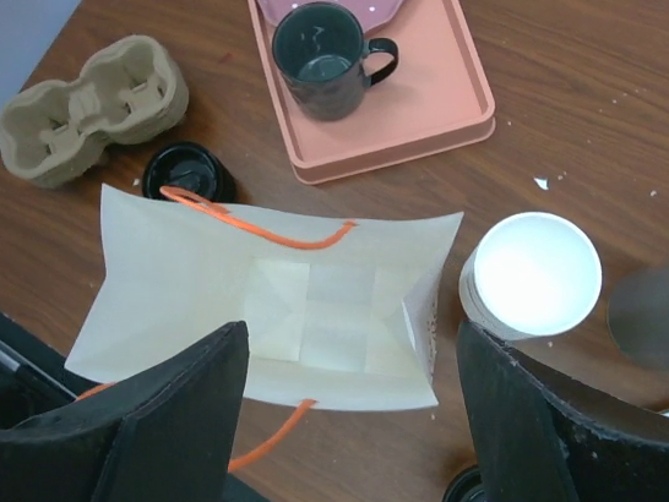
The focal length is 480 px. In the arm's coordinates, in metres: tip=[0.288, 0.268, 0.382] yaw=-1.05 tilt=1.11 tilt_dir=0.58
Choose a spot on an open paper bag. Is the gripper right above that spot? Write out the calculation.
Open paper bag: at (272, 300)
Going straight down, the gripper lands at: (398, 366)
Error right in the picture ≈ -0.138 m
Error up in the picture ≈ 0.073 m
Picture right, in the arm's axes = (cos(yaw), sin(yaw)) = (cos(-1.05), sin(-1.05)) = (0.498, -0.867)
Picture up, in the arm's axes = (-sin(yaw), cos(yaw)) = (0.867, 0.498)
Move = error right * picture right + error up * picture up = -0.138 * (0.498, -0.867) + 0.073 * (0.867, 0.498) = (-0.005, 0.156) m
Target = tip + move = (0.288, 0.268) + (-0.005, 0.156) = (0.283, 0.424) m
Length of the move = sqrt((-0.005)^2 + 0.156^2) = 0.156 m
Lined up (within 0.02 m)? 0.156 >= 0.02, so no
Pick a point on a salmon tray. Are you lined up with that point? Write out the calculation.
Salmon tray: at (438, 98)
Going straight down, the gripper lands at: (398, 366)
Error right in the picture ≈ 0.052 m
Error up in the picture ≈ 0.292 m
Picture right, in the arm's axes = (cos(yaw), sin(yaw)) = (cos(-1.05), sin(-1.05)) = (0.498, -0.867)
Picture up, in the arm's axes = (-sin(yaw), cos(yaw)) = (0.867, 0.498)
Move = error right * picture right + error up * picture up = 0.052 * (0.498, -0.867) + 0.292 * (0.867, 0.498) = (0.279, 0.100) m
Target = tip + move = (0.288, 0.268) + (0.279, 0.100) = (0.567, 0.368) m
Length of the move = sqrt(0.279^2 + 0.100^2) = 0.296 m
Lined up (within 0.02 m)? 0.296 >= 0.02, so no
